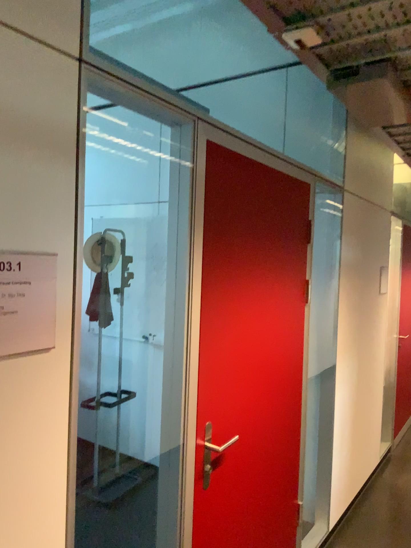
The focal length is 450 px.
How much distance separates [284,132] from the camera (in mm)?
2943

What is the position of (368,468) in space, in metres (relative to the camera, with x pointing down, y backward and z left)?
(1.60, -3.62, -1.30)

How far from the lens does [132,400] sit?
11.6 feet

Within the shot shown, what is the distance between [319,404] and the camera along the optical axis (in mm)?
2768

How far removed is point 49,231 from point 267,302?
110cm

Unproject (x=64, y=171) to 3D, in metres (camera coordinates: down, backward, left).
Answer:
(-0.22, -1.04, 0.32)

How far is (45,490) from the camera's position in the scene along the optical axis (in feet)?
3.36

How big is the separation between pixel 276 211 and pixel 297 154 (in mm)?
1103

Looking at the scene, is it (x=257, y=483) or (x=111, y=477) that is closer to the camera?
(x=257, y=483)

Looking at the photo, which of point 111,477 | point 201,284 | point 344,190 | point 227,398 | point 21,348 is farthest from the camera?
point 111,477

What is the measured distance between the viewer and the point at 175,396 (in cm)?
148

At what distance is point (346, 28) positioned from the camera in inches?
48.4

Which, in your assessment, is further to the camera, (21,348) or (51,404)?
(51,404)

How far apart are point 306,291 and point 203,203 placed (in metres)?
0.96

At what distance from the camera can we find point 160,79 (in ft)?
11.5

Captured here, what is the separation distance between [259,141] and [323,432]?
1858mm

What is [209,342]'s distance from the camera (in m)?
1.57

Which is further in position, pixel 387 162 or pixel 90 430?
pixel 90 430

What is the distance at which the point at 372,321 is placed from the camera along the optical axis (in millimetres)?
3420

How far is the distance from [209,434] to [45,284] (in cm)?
87

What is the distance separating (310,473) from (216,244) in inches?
73.8

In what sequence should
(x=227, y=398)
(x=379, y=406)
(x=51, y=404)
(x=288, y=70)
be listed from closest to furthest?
(x=51, y=404) < (x=227, y=398) < (x=288, y=70) < (x=379, y=406)

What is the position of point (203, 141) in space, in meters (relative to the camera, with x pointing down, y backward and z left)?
(-0.42, -1.50, 0.00)
